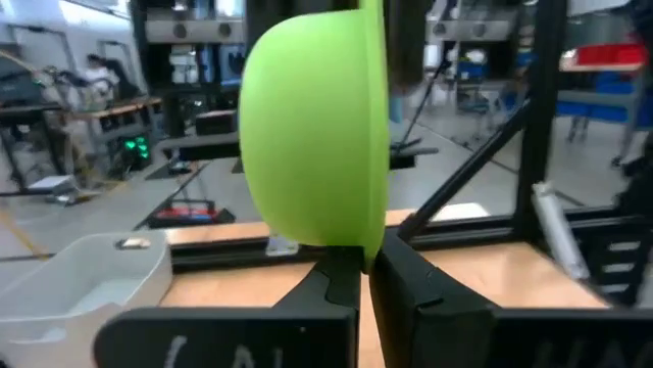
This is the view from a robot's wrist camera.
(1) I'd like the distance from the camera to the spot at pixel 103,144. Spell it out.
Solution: four thousand forty millimetres
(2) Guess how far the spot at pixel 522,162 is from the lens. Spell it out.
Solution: five hundred twenty-nine millimetres
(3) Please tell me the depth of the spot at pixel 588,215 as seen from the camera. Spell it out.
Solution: five hundred ninety-seven millimetres
